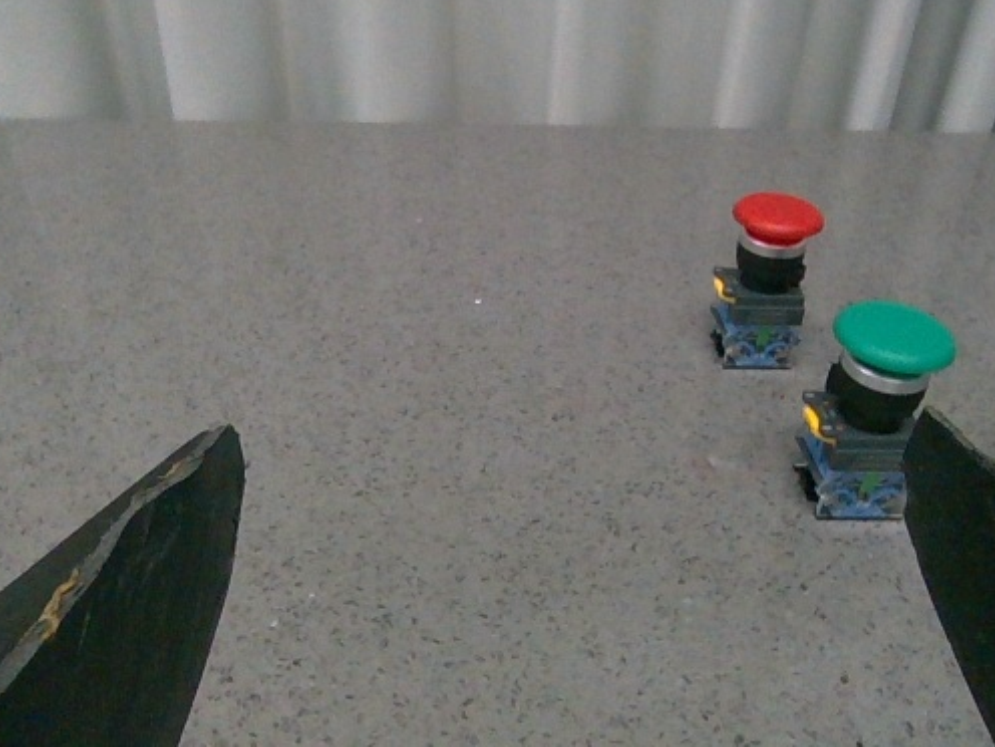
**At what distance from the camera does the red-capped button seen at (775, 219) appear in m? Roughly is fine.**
approx. 0.34m

